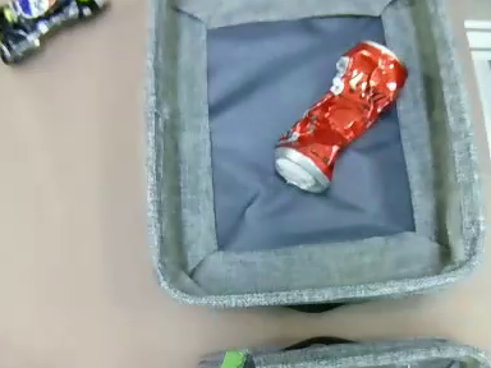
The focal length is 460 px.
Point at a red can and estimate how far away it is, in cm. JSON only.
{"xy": [339, 115], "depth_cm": 34.6}
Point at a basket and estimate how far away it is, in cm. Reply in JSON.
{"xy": [179, 146], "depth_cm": 36.9}
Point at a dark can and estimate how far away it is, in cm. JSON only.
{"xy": [49, 8], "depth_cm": 36.0}
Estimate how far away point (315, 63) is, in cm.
38.5
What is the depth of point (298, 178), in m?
0.345
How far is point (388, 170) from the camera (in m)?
0.377
